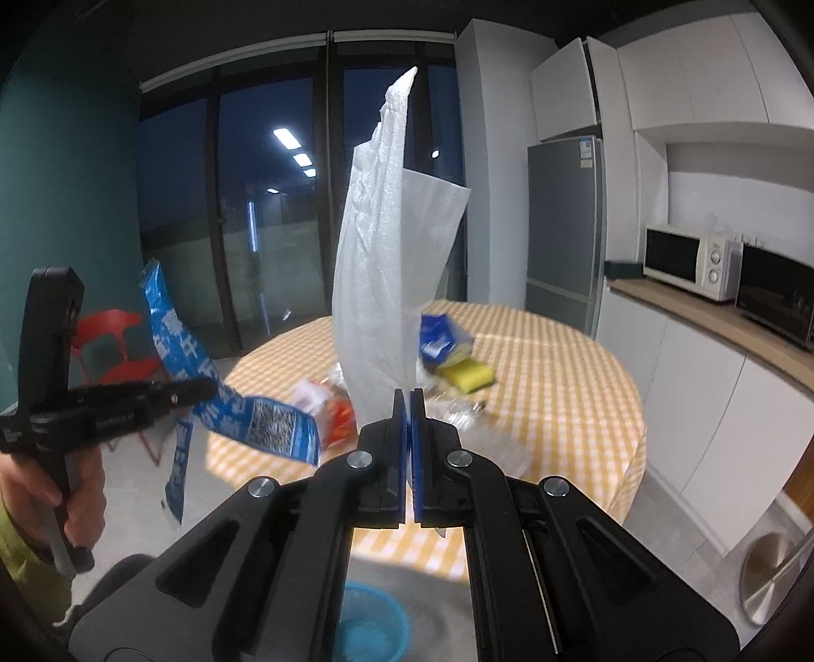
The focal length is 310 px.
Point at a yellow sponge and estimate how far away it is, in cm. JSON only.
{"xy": [468, 374], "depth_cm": 46.0}
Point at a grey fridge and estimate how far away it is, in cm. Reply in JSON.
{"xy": [564, 229], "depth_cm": 131.2}
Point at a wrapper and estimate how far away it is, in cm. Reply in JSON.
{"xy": [254, 418], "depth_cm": 25.2}
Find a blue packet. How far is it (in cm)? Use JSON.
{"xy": [438, 331], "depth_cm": 45.8}
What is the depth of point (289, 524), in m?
0.063
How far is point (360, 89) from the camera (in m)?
1.746
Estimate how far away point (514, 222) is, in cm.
172.9
